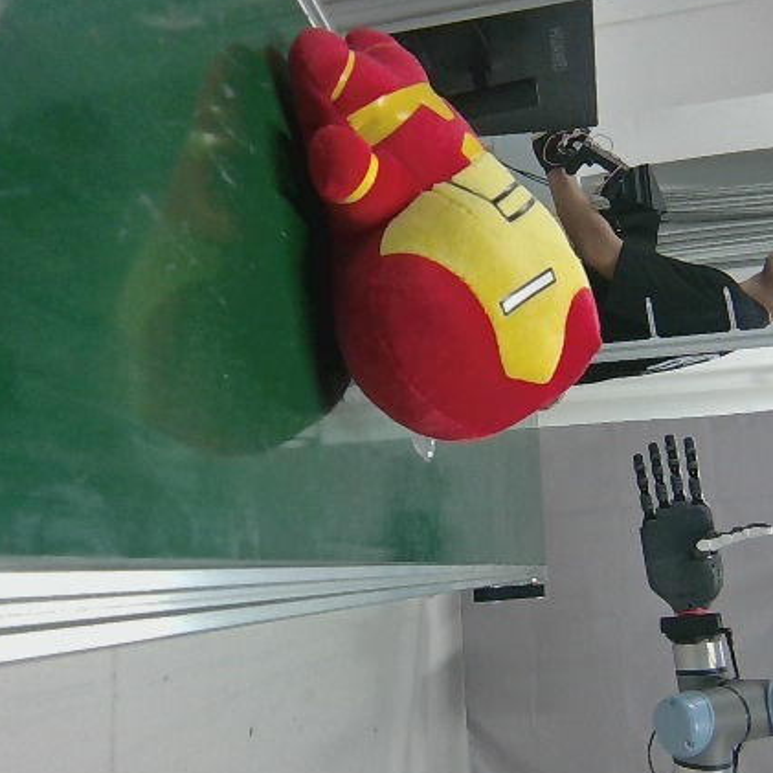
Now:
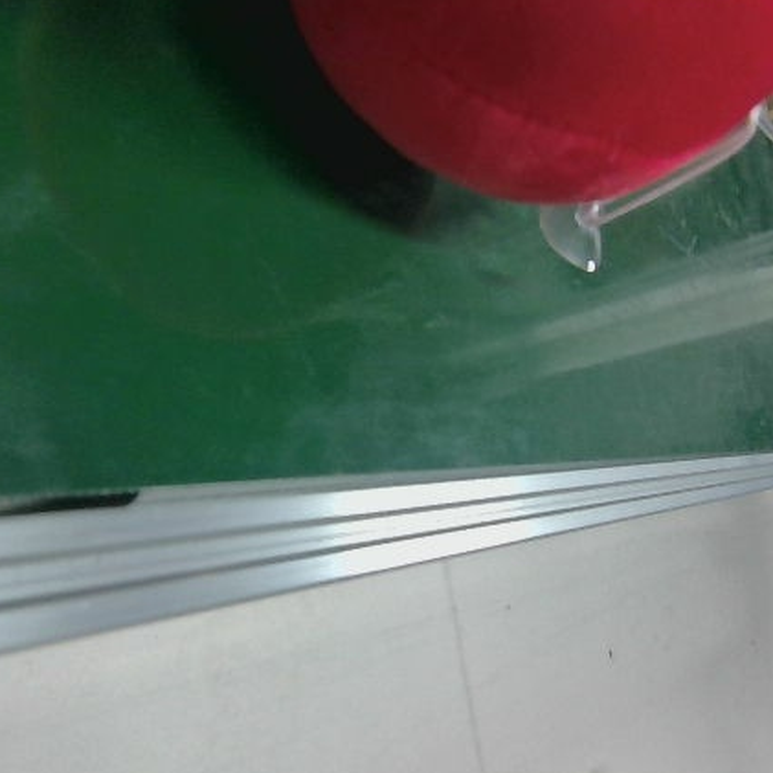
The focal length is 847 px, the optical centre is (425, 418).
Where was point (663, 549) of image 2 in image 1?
[314, 635]
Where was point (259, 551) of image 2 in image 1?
[44, 619]
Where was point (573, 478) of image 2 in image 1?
[283, 575]
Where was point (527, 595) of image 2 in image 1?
[186, 667]
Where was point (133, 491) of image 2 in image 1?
out of view
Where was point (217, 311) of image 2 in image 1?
[49, 408]
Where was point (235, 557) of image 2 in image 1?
[25, 622]
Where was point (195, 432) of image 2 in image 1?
[17, 512]
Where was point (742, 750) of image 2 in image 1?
out of view
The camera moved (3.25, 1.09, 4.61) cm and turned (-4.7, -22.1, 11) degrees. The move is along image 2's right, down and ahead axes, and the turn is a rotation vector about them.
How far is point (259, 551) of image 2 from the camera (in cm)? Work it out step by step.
In image 1: (44, 619)
Lens distortion: small
Corrected for the turn = (44, 619) rotated by (4.7, 22.1, -11) degrees = (429, 566)
Shift in x = 429 − 259 = 170 px
Pixels from centre = 429 − 425 = 4 px
Depth = (focal length × move right − pixels from centre × move ahead) / shift = (847 × 3.25 − 4 × 4.61) / 170 = (2752.75 − 18.44) / 170 = 2734.31 / 170 = 16.1 cm
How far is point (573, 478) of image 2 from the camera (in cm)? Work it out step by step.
In image 1: (283, 575)
Lens distortion: small
Corrected for the turn = (283, 575) rotated by (4.7, 22.1, -11) degrees = (638, 498)
Shift in x = 638 − 573 = 65 px
Pixels from centre = 638 − 425 = 213 px
Depth = (focal length × move right − pixels from centre × move ahead) / shift = (847 × 3.25 − 213 × 4.61) / 65 = (2752.75 − 981.93) / 65 = 1770.82 / 65 = 27.2 cm
